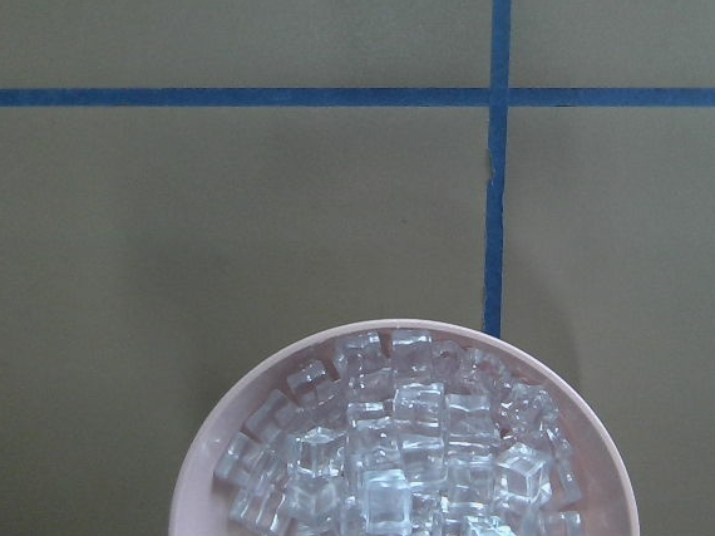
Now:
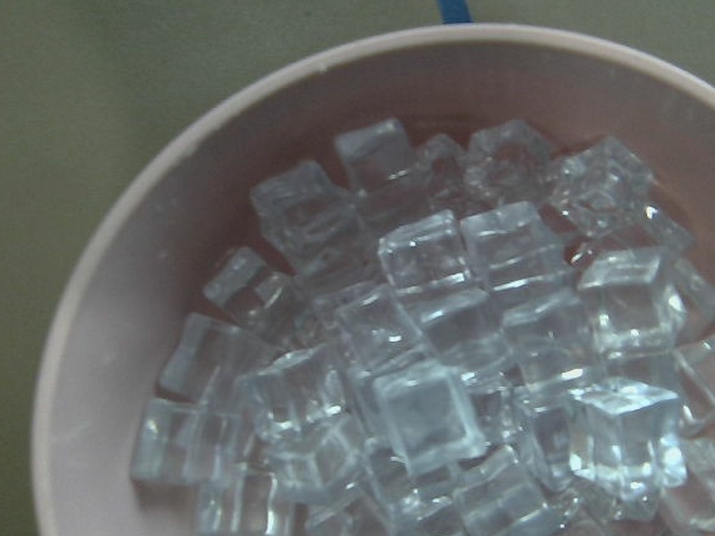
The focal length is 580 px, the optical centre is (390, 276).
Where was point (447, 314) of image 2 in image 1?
[418, 448]
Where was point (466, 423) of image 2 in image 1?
[406, 514]
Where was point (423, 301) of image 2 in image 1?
[408, 433]
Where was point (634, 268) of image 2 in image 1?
[530, 462]
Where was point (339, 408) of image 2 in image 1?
[338, 472]
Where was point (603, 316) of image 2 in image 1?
[504, 480]
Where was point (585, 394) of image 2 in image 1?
[475, 523]
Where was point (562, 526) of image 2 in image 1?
out of view
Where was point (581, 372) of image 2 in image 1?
[482, 506]
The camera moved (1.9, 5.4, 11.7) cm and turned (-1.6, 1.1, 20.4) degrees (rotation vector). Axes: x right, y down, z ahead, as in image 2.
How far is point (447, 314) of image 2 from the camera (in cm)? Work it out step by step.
Match in image 1: (418, 448)
Lens distortion: small
Without the rotation = (418, 448) rotated by (1.6, -1.1, -20.4) degrees = (462, 412)
Shift in y = 412 - 314 = 98 px
Pixels from centre = 412 - 276 = 136 px
Depth = (focal length * move down - pixels from centre * move ahead) / shift = (580 * 5.4 - 136 * 11.7) / 98 = (3132 - 1591.2) / 98 = 1540.8 / 98 = 15.7 cm
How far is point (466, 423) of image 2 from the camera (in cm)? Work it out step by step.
Match in image 1: (406, 514)
Lens distortion: small
Without the rotation = (406, 514) rotated by (1.6, -1.1, -20.4) degrees = (473, 477)
Shift in y = 477 - 423 = 54 px
Pixels from centre = 477 - 276 = 201 px
Depth = (focal length * move down - pixels from centre * move ahead) / shift = (580 * 5.4 - 201 * 11.7) / 54 = (3132 - 2351.7) / 54 = 780.3 / 54 = 14.4 cm
